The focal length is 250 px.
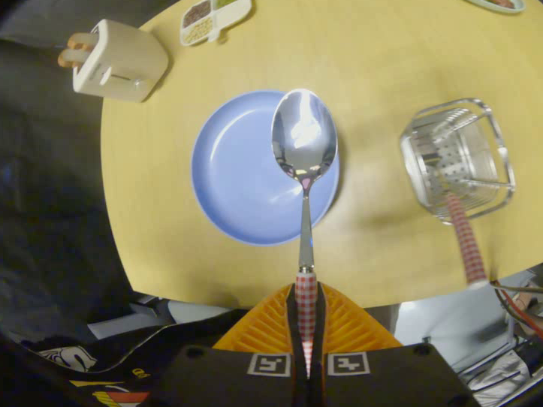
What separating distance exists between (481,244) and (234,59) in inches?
18.16

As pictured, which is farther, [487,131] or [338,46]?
[338,46]

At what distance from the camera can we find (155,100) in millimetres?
409

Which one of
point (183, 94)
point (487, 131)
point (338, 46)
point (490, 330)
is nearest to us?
point (487, 131)

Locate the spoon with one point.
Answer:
(304,135)

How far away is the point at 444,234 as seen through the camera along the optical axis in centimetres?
23.0

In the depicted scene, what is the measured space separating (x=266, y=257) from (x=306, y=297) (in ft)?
0.677

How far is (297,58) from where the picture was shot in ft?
0.928

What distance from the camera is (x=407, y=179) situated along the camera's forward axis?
246 mm

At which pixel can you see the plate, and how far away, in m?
(232, 173), 0.335 m

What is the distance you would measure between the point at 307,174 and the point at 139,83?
406mm

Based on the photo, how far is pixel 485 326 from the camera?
676 mm

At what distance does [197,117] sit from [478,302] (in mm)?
1258

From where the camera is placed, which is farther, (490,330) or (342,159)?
(490,330)

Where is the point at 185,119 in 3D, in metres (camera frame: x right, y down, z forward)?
(-0.149, -0.157, 0.375)

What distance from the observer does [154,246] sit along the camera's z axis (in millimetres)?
441

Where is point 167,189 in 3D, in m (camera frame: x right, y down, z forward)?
(-0.185, -0.025, 0.406)

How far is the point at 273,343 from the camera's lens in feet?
0.290

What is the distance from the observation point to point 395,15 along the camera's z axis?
0.693 ft
